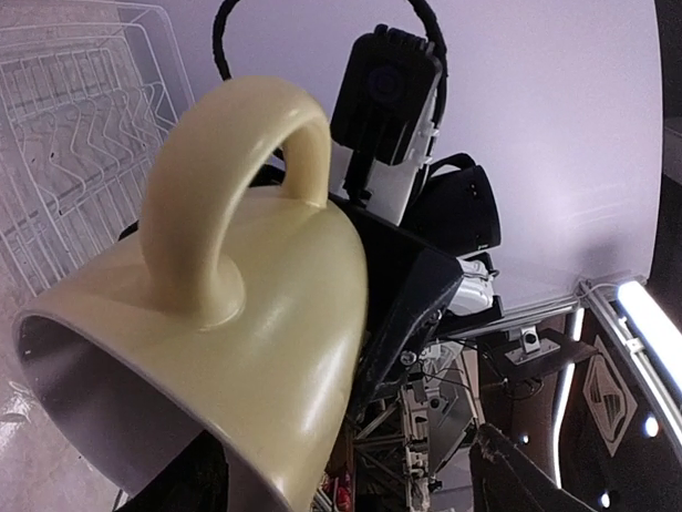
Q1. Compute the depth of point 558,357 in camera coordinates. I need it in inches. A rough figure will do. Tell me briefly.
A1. The camera sees point 558,357 at a depth of 29 inches.

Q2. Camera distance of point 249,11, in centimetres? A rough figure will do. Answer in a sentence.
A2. Relative to the camera, point 249,11 sits at a depth of 53 centimetres.

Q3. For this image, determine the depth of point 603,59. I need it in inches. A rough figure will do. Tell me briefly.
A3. Looking through the camera, point 603,59 is about 21 inches away.

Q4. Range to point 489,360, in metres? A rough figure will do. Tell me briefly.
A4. Looking through the camera, point 489,360 is about 0.84 metres away.

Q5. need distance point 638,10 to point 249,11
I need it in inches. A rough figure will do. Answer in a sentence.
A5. Point 249,11 lies at a distance from point 638,10 of about 27 inches.

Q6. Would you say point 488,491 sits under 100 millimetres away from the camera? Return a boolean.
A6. True

